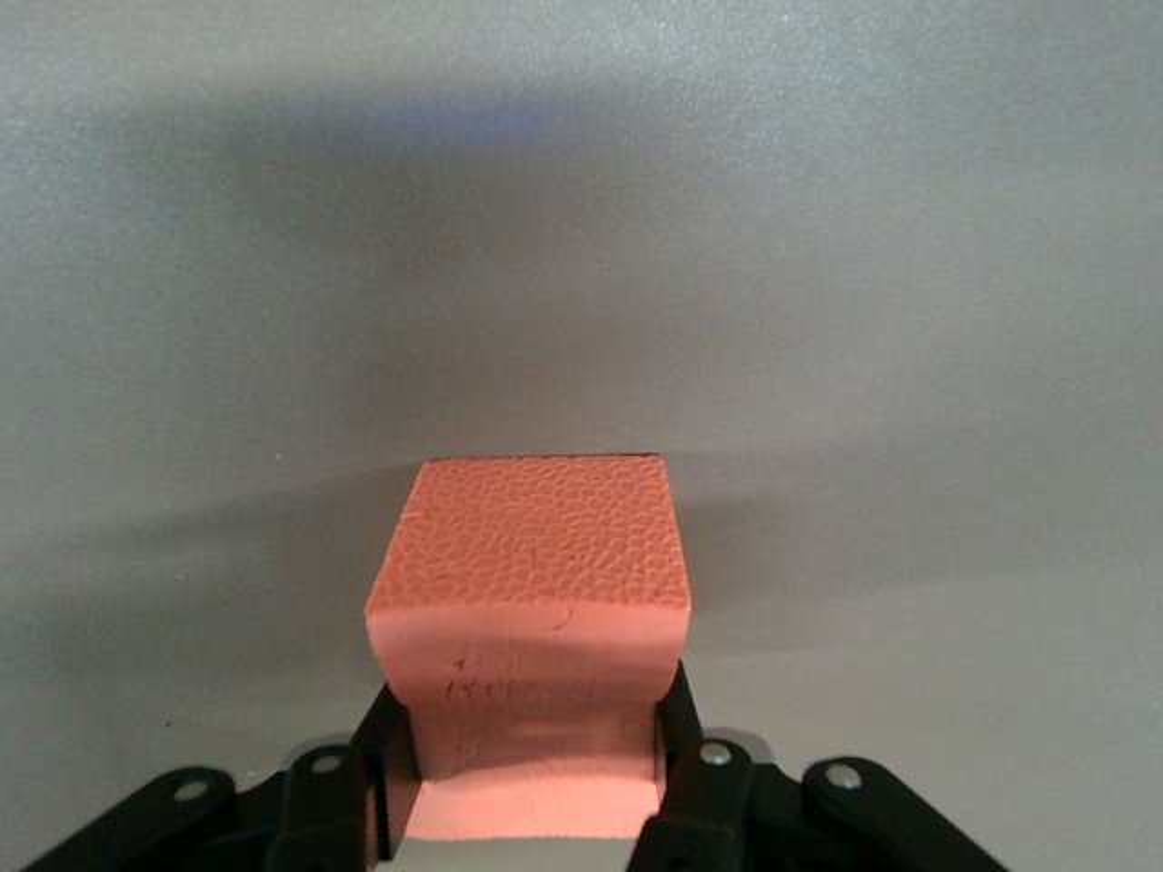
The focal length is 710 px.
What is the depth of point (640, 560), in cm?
13.3
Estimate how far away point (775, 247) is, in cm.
16.3
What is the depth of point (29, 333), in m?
0.166
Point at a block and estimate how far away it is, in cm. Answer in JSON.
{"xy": [531, 598], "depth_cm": 12.3}
